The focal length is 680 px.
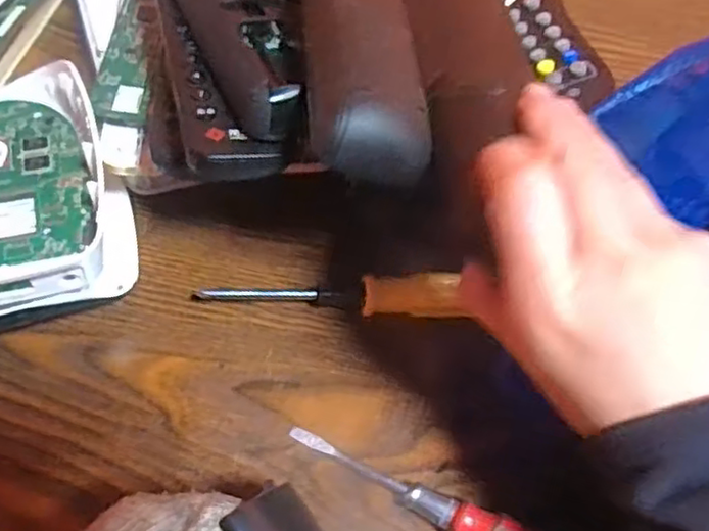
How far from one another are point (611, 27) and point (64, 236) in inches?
14.40

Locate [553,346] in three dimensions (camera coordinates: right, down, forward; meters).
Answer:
(0.058, 0.027, 0.219)

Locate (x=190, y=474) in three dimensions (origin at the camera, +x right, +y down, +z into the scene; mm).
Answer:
(-76, 97, 294)

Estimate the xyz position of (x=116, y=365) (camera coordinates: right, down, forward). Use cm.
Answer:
(-11.7, 4.9, 31.4)

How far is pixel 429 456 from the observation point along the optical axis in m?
0.315

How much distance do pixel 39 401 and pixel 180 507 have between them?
11.7 centimetres

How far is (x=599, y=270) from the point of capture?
0.694ft

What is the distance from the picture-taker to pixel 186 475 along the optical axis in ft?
0.965

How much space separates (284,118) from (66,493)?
192mm

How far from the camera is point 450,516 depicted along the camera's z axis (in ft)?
0.947

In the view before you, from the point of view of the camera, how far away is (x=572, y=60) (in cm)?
31.6

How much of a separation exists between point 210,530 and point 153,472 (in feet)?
0.263

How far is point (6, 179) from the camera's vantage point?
31.6 cm

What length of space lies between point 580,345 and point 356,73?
0.120 meters

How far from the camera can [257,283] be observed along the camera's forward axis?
1.142 feet

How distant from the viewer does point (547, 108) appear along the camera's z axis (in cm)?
25.4

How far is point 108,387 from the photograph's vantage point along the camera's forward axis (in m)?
0.309
